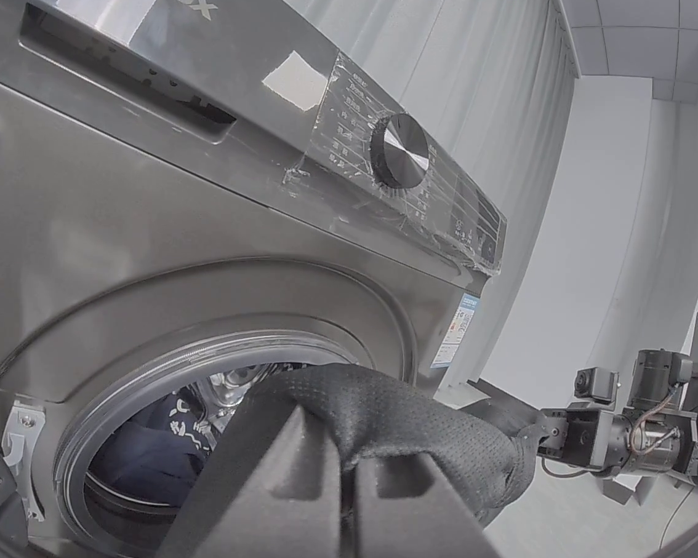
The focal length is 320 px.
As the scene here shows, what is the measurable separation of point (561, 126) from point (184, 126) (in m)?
2.90

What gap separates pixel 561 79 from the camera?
1895 mm

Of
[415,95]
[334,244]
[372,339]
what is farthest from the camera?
[415,95]

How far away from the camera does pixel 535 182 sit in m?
1.97

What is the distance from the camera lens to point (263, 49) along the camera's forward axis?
0.475 feet

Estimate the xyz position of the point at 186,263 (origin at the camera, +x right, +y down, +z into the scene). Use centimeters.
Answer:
(-9.5, -0.7, 17.5)

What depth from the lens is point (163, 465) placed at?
35.8cm

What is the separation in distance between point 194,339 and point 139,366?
4.1cm

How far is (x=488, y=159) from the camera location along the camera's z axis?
143.0 centimetres

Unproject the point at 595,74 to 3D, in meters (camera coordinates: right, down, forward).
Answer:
(2.271, -1.703, 2.025)

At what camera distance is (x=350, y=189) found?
22.0 centimetres

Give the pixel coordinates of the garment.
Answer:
(390,426)

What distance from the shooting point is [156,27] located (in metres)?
0.10

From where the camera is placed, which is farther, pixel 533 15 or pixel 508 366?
pixel 508 366

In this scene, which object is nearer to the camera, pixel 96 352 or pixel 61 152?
pixel 61 152

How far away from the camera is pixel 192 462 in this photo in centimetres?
38.6

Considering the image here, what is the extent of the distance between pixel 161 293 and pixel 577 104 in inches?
126.71

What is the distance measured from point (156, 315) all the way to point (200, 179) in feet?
0.30
